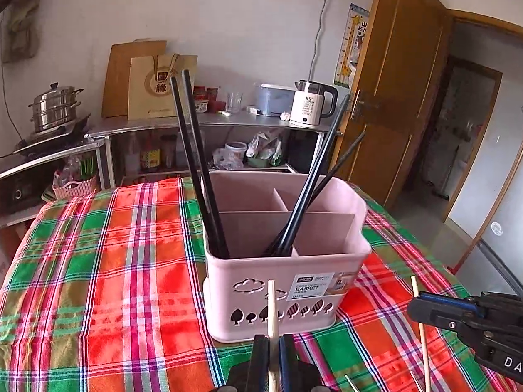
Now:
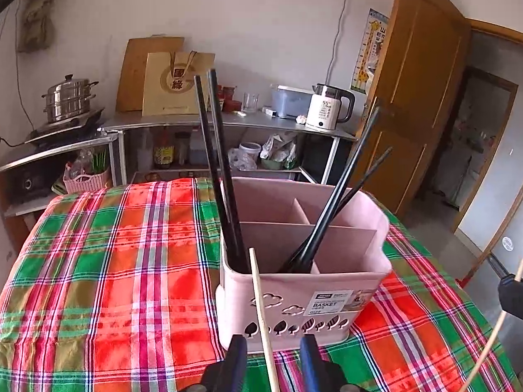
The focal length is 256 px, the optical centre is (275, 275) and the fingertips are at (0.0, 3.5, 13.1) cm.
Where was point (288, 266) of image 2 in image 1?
[269, 252]
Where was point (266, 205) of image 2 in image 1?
[246, 196]
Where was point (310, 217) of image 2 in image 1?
[289, 204]
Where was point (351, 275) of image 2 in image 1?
[330, 257]
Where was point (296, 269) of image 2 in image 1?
[276, 255]
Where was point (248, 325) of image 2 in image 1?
[233, 312]
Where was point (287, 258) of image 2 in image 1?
[268, 245]
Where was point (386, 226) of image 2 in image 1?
[364, 211]
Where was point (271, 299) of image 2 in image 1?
[253, 284]
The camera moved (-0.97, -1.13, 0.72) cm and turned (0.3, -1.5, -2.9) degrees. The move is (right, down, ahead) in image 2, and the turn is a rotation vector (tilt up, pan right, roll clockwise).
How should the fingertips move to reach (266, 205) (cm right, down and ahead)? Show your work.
Match in image 1: (246, 196)
Lens distortion: small
With the camera's turn undone = (246, 196) rotated by (-0.3, 1.5, 2.9) degrees = (257, 196)
Parallax in x = 257 - 266 = -9 px, too small to triangulate
Estimated depth ~ 24.0 cm
Right of the camera ~ -0.9 cm
Down from the camera ~ -6.8 cm
From the fingertips = (right, down, depth) - fingertips = (-0.9, -6.8, 24.0) - (0.0, 3.5, 13.1) = (-0.9, -10.3, 10.9) cm
Between the fingers? no
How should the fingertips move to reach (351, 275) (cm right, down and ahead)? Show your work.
Match in image 1: (330, 257)
Lens distortion: small
With the camera's turn undone = (330, 257) rotated by (-0.3, 1.5, 2.9) degrees = (338, 261)
Parallax in y = 261 - 275 = -14 px
Pixels from centre = 261 - 275 = -14 px
Depth = (focal length * move down - pixels from centre * move ahead) / parallax = (256 * (-1.13) - (-14) * 0.72) / (-14) = (-289.28 - (-10.08)) / (-14) = -279.2 / (-14) = 19.9 cm
Right of the camera = (x - centre x) * depth / focal length = (351 - 275) * 19.9 / 256 = 5.9 cm
Down from the camera = (y - centre y) * depth / focal length = (275 - 275) * 19.9 / 256 = 0.0 cm
From the fingertips = (right, down, depth) - fingertips = (5.9, 0.0, 19.9) - (0.0, 3.5, 13.1) = (5.9, -3.5, 6.8) cm
Between the fingers? no
